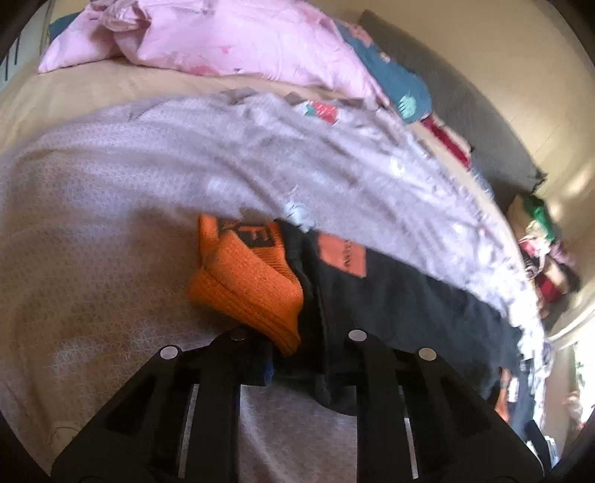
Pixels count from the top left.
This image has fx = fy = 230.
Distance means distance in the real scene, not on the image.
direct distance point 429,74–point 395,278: 198 cm
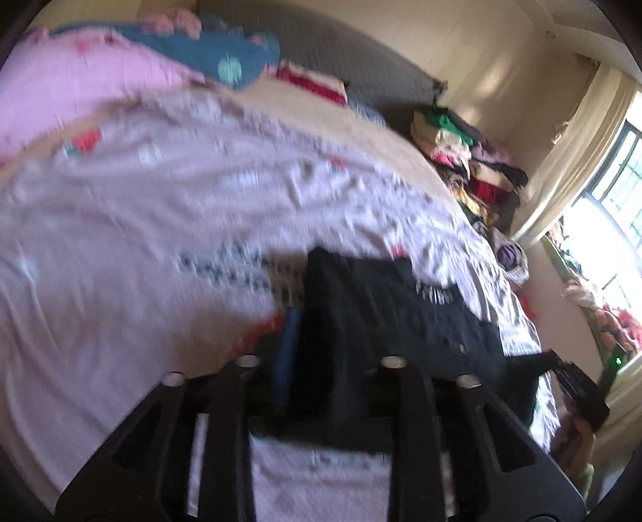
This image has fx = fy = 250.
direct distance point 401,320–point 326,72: 184 cm
